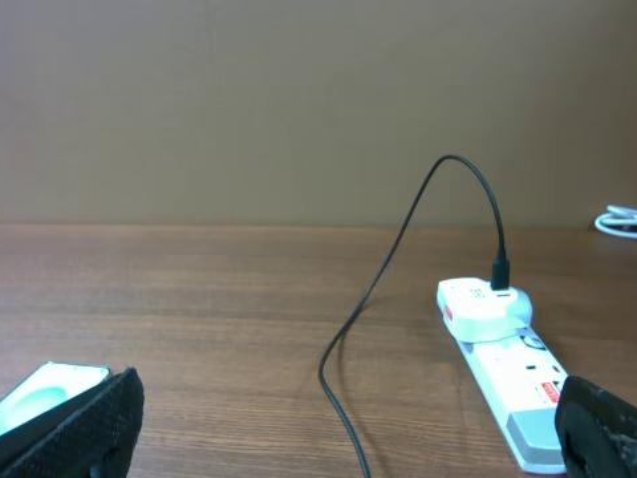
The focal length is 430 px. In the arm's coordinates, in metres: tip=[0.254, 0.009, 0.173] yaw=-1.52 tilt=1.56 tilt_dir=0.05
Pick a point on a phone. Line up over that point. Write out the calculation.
Phone: at (57, 383)
Going straight down, the gripper lands: below the picture
Gap right in the picture ≈ -0.243 m
Gap up in the picture ≈ 0.194 m
Picture right, in the arm's axes = (cos(yaw), sin(yaw)) = (cos(-1.52), sin(-1.52)) = (0.051, -0.999)
Picture up, in the arm's axes = (-sin(yaw), cos(yaw)) = (0.999, 0.051)
Move = gap right · picture right + gap up · picture up = -0.243 · (0.051, -0.999) + 0.194 · (0.999, 0.051) = (0.181, 0.253) m
Target = tip + move = (0.254, 0.009) + (0.181, 0.253) = (0.435, 0.262) m
Distance to move = √(0.181² + 0.253²) = 0.311 m
Lined up to begin with (within 0.02 m)? 0.311 ≥ 0.02, so no
